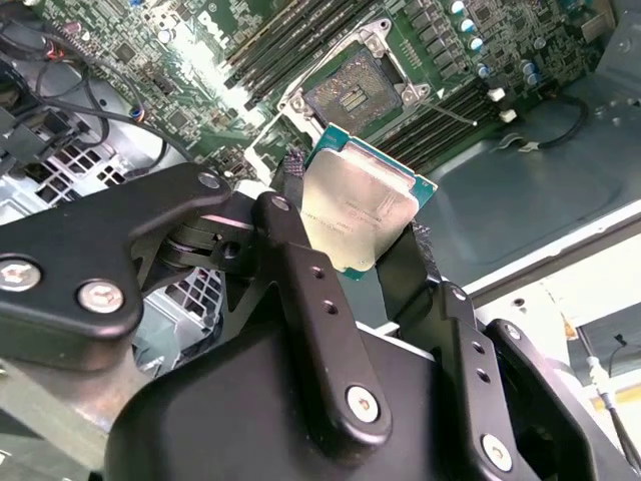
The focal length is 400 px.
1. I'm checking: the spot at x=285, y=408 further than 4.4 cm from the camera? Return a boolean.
True
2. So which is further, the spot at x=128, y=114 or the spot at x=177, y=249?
The spot at x=128, y=114 is more distant.
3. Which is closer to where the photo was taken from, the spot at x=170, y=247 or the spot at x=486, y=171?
The spot at x=170, y=247 is the nearer one.
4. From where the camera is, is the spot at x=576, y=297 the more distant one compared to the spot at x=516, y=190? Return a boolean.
True
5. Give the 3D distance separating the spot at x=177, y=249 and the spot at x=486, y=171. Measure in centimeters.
approx 26.2 cm
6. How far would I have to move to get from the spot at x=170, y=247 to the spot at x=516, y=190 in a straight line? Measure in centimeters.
Roughly 23.6 cm.
